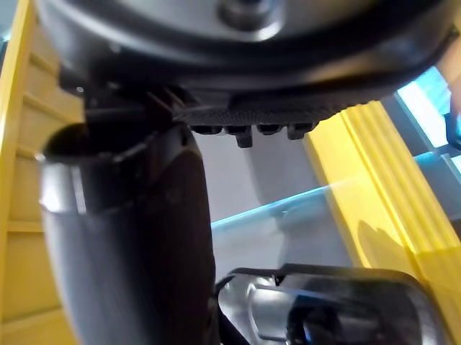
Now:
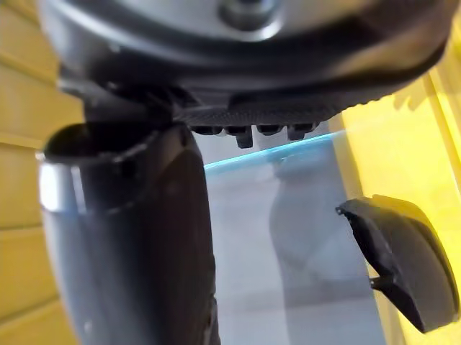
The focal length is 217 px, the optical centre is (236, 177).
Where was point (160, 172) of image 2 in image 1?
on the gripper
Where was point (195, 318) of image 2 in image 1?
on the gripper
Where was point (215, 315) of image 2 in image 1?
on the gripper
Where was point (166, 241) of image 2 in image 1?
on the gripper
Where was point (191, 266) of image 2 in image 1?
on the gripper
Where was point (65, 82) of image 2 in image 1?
on the gripper
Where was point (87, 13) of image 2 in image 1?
on the gripper
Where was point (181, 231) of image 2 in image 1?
on the gripper
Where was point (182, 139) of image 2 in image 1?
on the gripper
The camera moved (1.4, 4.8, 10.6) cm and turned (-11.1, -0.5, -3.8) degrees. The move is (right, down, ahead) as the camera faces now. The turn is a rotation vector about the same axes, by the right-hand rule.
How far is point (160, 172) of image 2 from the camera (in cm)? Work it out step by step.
Match in image 1: it moves with the camera, so can't triangulate
Estimated depth ~ 5.4 cm
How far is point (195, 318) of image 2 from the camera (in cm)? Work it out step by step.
Match in image 1: it moves with the camera, so can't triangulate
Estimated depth ~ 6.7 cm
